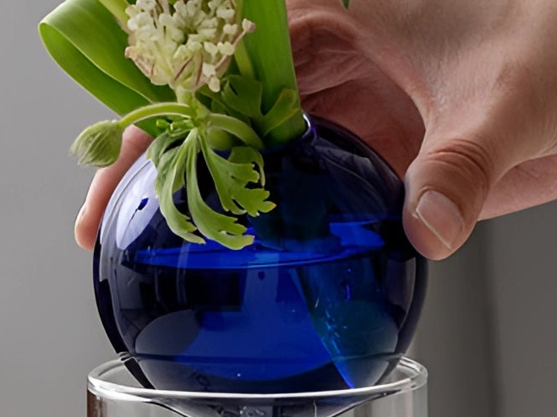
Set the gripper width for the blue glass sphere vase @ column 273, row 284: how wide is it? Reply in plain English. The span of the blue glass sphere vase @ column 273, row 284 from edge to edge is 7.5 centimetres.
